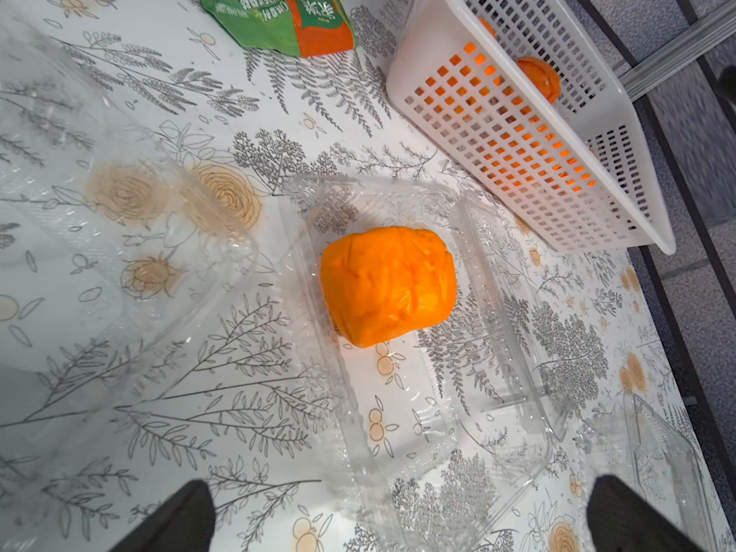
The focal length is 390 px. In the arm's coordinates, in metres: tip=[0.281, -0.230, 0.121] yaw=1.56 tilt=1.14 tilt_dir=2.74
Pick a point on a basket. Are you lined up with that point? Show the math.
Basket: pixel (562, 158)
Where the gripper would land, going straight down: (238, 503)
Error right in the picture ≈ 0.186 m
Error up in the picture ≈ 0.235 m
Picture right, in the arm's axes = (cos(yaw), sin(yaw)) = (cos(1.56), sin(1.56)) = (0.011, 1.000)
Picture up, in the arm's axes = (-sin(yaw), cos(yaw)) = (-1.000, 0.011)
Move = error right × picture right + error up × picture up = 0.186 × (0.011, 1.000) + 0.235 × (-1.000, 0.011) = (-0.233, 0.189) m
New position = tip + move = (0.281, -0.230) + (-0.233, 0.189) = (0.048, -0.041) m
Distance to move = √((-0.233)² + 0.189²) = 0.300 m
Lined up (within 0.02 m)? 0.300 ≥ 0.02, so no
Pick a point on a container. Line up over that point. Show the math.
Container: pixel (443, 447)
Where the gripper would land, going straight down: (238, 503)
Error right in the picture ≈ 0.124 m
Error up in the picture ≈ 0.031 m
Picture right, in the arm's axes = (cos(yaw), sin(yaw)) = (cos(1.56), sin(1.56)) = (0.011, 1.000)
Picture up, in the arm's axes = (-sin(yaw), cos(yaw)) = (-1.000, 0.011)
Move = error right × picture right + error up × picture up = 0.124 × (0.011, 1.000) + 0.031 × (-1.000, 0.011) = (-0.030, 0.124) m
New position = tip + move = (0.281, -0.230) + (-0.030, 0.124) = (0.251, -0.106) m
Distance to move = √((-0.030)² + 0.124²) = 0.128 m
Lined up before the move (within 0.02 m)? 0.128 ≥ 0.02, so no
